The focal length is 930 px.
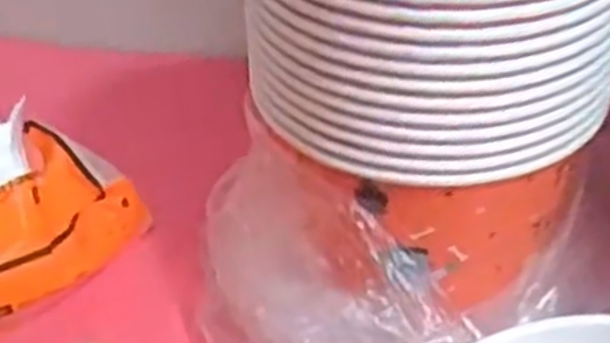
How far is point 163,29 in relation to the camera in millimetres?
842

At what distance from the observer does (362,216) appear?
1.354ft

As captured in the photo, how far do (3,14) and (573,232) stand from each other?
55.8cm

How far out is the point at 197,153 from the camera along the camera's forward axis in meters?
0.576

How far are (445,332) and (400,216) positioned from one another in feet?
0.174

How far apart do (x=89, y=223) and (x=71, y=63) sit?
0.585 ft

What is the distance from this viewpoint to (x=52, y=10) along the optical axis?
2.691 feet

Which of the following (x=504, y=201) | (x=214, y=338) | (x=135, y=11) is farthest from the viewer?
(x=135, y=11)

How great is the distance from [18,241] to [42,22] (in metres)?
0.405

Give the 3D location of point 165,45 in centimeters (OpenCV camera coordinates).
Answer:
(-12.8, -11.5, 84.7)

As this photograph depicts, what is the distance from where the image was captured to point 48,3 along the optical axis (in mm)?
818

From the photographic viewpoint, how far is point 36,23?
0.820 m

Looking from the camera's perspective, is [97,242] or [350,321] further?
[97,242]

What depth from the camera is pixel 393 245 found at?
0.415 metres

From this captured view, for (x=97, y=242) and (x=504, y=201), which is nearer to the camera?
(x=504, y=201)

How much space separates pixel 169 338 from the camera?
502mm

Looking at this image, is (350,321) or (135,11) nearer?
(350,321)

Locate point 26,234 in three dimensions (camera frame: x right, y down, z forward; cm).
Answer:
(-14.2, 3.2, 46.7)

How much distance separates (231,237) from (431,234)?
10.4 cm

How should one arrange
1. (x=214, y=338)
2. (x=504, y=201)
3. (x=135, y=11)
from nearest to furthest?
(x=504, y=201) < (x=214, y=338) < (x=135, y=11)

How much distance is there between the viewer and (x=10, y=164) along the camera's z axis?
0.465 metres

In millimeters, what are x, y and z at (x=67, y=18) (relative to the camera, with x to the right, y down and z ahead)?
(-215, -138, 826)

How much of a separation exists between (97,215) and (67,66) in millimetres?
173
